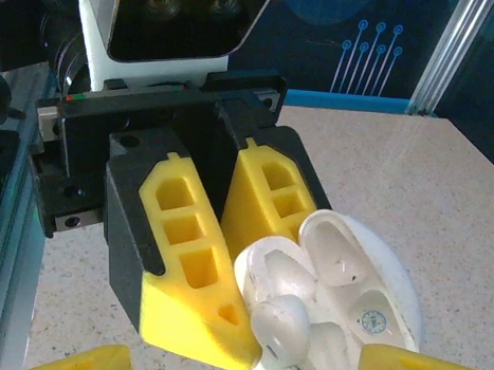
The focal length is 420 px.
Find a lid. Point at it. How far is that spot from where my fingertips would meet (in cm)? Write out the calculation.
Where the fingertips would meet: pixel (244, 365), depth ≈ 9.3 cm
Lid: pixel (327, 296), depth ≈ 11.4 cm
Ahead = object depth − fingertip depth = 11.4 − 9.3 = 2.1 cm
Right of the fingertips ≈ 2.3 cm
Down from the fingertips ≈ -1.1 cm
Distance = √(ahead² + right² + down²) = √(2.1² + 2.3² + (-1.1)²) = 3.3 cm
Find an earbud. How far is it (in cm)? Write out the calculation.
Pixel: (280, 320)
Edge pixels: (280, 296), (280, 363)
Apparent size = 363 − 296 = 67 px
Physical size ≈ 1.6 cm
Depth = focal length × physical size / apparent size = 420 × 1.6 / 67 = 10.0 cm
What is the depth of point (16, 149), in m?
0.51
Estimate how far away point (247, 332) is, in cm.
11.0
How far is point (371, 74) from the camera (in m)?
0.83
